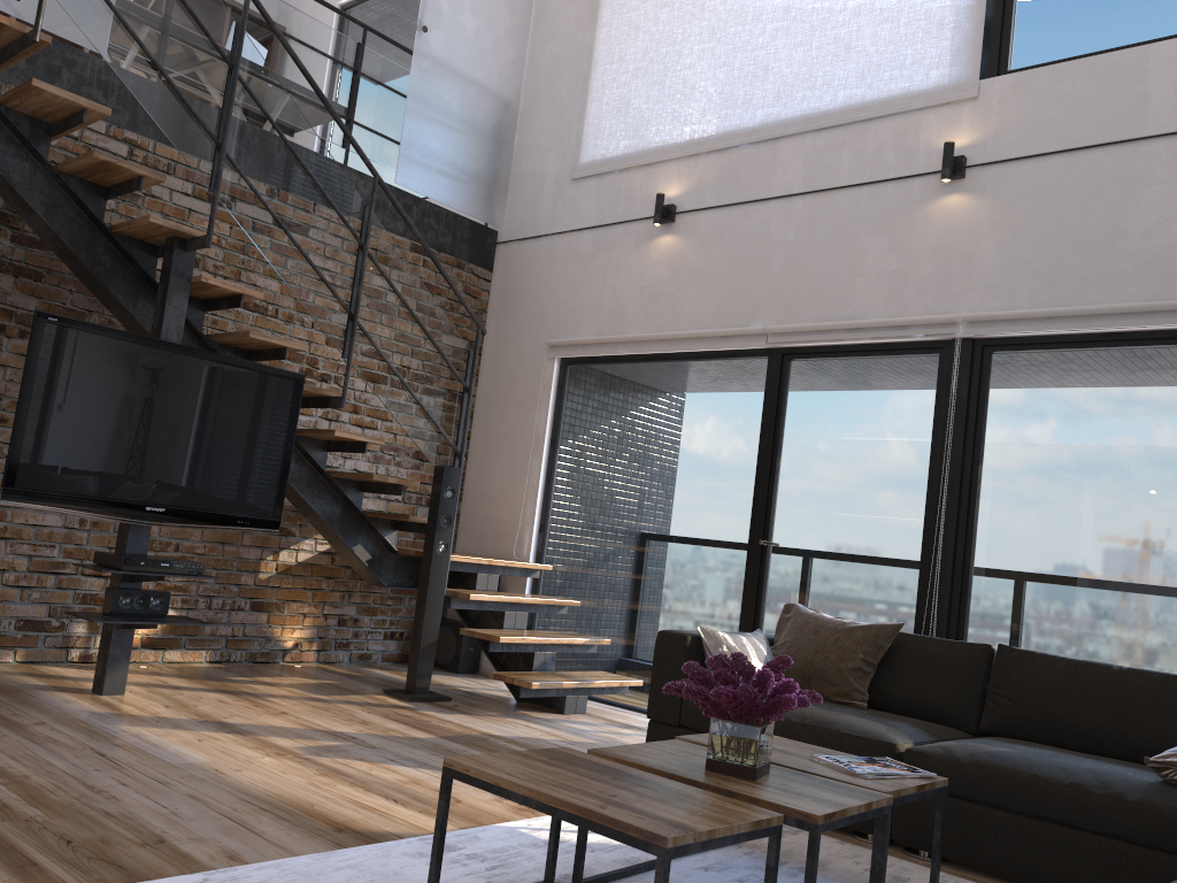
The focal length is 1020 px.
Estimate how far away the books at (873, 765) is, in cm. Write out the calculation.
Edges: (812, 756), (935, 775)
True span ≈ 34.6 cm
Apparent span = √((935 - 812)² + (775 - 756)²) = 124 px
Distance from the camera = focal length × true span / apparent span = 1020 × 34.6 / 124 = 284.6 cm
